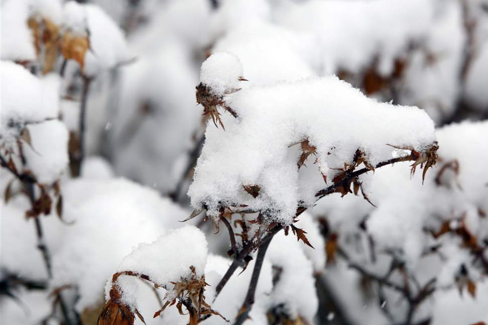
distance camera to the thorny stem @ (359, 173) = 32 centimeters
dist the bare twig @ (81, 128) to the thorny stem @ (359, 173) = 27 centimeters
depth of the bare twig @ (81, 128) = 53 centimeters
